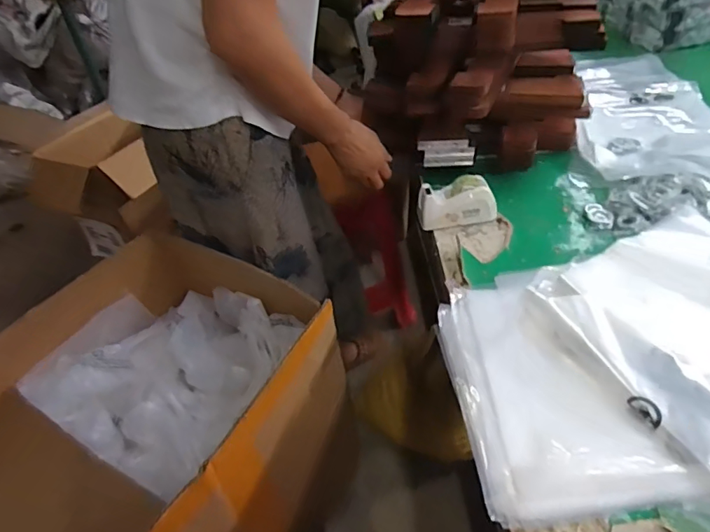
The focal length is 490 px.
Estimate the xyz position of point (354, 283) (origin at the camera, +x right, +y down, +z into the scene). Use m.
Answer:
(-0.001, 0.045, 1.284)

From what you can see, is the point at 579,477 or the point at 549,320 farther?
the point at 549,320

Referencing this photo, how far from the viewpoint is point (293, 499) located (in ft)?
2.244

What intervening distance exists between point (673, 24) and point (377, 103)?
0.797m

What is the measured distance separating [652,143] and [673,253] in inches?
13.20

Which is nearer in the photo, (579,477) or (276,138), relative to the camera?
(579,477)

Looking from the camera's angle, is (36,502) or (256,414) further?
(36,502)

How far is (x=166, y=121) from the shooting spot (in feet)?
2.135

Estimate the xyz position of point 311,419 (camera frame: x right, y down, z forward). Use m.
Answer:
(-0.059, 0.212, 0.678)

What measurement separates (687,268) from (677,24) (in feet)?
2.813

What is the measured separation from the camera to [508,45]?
671 millimetres

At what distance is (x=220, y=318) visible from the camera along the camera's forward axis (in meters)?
0.801

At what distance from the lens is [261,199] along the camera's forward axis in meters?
0.728

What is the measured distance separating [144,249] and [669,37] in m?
1.256

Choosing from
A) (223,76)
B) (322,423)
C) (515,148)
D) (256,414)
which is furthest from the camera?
(515,148)

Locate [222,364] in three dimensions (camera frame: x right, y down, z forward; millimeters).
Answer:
(-211, 156, 782)

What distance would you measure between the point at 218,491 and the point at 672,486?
44.0 cm

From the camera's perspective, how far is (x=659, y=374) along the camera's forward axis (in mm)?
503

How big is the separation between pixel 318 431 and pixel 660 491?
41.6cm

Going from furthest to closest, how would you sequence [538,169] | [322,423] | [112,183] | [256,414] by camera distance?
[112,183] > [538,169] > [322,423] > [256,414]

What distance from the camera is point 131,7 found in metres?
0.582

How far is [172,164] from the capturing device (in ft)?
2.326

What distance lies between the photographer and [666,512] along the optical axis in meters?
0.431
